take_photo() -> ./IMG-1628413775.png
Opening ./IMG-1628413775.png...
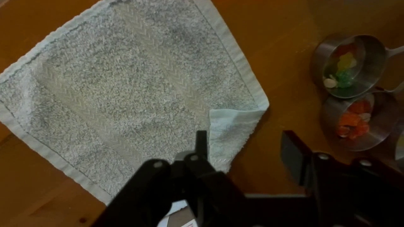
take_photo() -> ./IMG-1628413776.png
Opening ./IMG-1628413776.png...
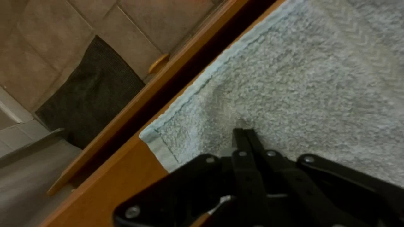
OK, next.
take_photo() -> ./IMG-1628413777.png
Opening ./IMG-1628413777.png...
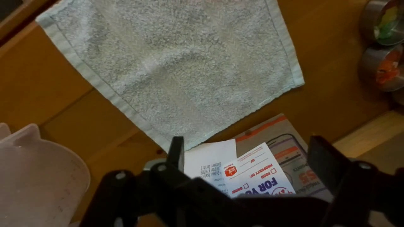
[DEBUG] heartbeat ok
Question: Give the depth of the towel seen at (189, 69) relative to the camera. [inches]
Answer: Its depth is about 11.3 inches.

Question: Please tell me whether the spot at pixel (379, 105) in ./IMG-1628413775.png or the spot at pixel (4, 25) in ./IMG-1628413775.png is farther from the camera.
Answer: It would be the spot at pixel (379, 105) in ./IMG-1628413775.png.

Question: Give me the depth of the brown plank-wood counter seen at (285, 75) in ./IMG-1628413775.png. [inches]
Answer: The depth is 9.7 inches.

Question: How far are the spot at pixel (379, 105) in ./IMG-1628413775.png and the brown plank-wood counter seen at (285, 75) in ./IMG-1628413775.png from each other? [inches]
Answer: Roughly 4.8 inches.

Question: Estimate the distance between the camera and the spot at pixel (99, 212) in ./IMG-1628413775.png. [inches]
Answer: Its depth is about 11.3 inches.

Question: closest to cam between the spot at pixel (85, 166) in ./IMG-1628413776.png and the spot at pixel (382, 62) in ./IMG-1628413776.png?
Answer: The spot at pixel (382, 62) in ./IMG-1628413776.png is closer.

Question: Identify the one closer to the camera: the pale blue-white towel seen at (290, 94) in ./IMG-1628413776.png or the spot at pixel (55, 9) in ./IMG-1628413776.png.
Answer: The pale blue-white towel seen at (290, 94) in ./IMG-1628413776.png is closer.

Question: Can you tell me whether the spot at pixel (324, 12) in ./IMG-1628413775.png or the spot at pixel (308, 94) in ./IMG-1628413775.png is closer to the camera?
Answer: The spot at pixel (324, 12) in ./IMG-1628413775.png, I think.

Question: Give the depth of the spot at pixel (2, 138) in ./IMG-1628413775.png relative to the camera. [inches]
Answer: 9.2 inches or so.

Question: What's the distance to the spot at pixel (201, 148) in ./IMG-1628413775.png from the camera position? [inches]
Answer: 5.4 inches from the camera.

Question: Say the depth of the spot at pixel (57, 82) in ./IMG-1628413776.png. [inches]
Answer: Estimated at 49.9 inches.

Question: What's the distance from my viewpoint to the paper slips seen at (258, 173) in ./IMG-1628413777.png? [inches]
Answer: I'd say 10.7 inches.

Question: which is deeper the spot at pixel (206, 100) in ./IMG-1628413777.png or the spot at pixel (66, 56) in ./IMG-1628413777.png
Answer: That would be the spot at pixel (206, 100) in ./IMG-1628413777.png.

